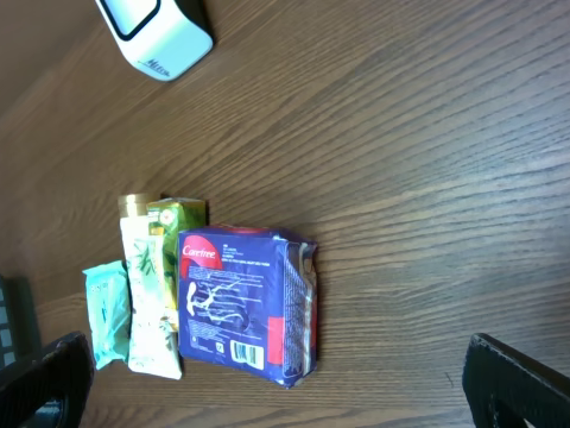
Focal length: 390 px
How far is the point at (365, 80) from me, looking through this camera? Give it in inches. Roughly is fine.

13 inches

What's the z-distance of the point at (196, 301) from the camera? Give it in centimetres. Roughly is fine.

34 centimetres

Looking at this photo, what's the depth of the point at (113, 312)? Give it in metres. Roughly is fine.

0.47 metres

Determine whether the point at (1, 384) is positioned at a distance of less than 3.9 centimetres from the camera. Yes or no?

no

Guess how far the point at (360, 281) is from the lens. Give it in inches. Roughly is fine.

13 inches

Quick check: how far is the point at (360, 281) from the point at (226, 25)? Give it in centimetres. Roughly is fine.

30 centimetres

